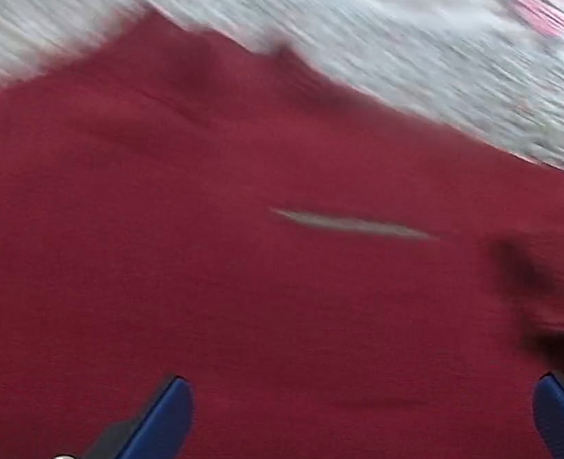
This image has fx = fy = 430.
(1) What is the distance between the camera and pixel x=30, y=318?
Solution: around 6.6 inches
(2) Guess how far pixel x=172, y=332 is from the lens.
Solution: around 7.2 inches
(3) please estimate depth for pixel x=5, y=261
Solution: around 7.0 inches
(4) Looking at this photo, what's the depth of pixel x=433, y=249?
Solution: around 9.4 inches
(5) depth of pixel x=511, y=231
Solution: around 10.0 inches
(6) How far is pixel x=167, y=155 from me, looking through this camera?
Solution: around 9.0 inches
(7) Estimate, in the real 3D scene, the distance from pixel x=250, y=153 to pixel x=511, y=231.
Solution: around 6.9 inches
